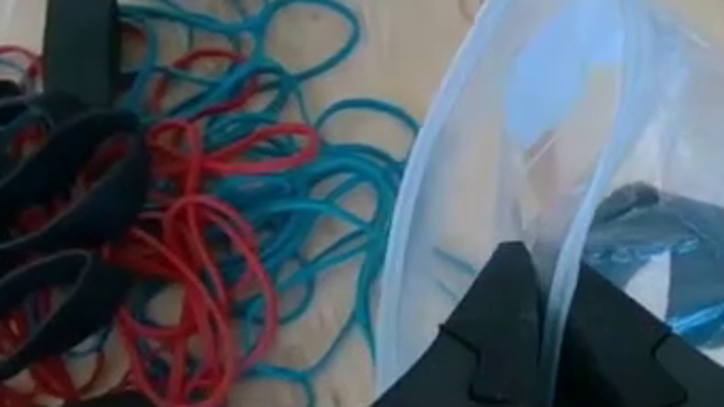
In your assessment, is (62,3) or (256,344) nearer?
(256,344)

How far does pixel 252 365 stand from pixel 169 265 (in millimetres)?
40

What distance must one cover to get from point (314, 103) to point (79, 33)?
0.267 feet

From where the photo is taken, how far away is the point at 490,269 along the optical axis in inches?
3.61

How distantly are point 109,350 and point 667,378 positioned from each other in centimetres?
20.1

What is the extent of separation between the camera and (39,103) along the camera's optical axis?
0.23 meters

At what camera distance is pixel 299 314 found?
0.23m

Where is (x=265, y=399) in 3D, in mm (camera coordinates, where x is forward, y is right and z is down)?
(226, -29, 61)

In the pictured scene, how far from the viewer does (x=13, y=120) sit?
0.23 meters

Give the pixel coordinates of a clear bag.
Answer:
[646, 148]

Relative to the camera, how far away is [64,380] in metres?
0.23

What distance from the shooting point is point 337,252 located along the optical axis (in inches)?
9.34

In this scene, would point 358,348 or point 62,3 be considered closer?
point 358,348

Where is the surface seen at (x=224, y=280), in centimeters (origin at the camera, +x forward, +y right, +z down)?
(22.7, -4.2, 2.4)

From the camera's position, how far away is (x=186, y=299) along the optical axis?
0.23 metres

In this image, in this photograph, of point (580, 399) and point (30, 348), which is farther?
point (30, 348)

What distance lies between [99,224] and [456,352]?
16.8 centimetres

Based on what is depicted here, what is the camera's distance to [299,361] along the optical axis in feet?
0.75
